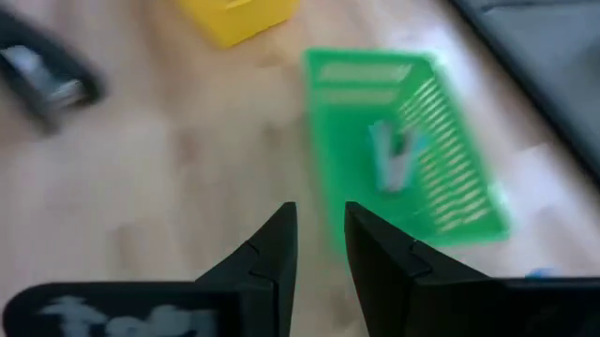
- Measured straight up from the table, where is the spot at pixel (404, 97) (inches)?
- 0.8 in.
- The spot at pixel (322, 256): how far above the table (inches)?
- 0.0 in.
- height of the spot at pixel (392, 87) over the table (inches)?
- 1.1 in.
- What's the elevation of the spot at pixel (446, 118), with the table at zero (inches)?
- 1.7 in.
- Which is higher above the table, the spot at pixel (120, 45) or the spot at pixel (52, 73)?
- The spot at pixel (52, 73).
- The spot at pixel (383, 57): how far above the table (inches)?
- 2.1 in.
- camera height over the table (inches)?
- 8.4 in.
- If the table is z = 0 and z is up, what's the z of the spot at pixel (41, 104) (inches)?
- 0.8 in.
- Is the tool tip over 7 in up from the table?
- No.
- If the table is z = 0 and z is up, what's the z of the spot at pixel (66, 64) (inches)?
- 1.0 in.
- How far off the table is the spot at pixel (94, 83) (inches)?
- 0.7 in.
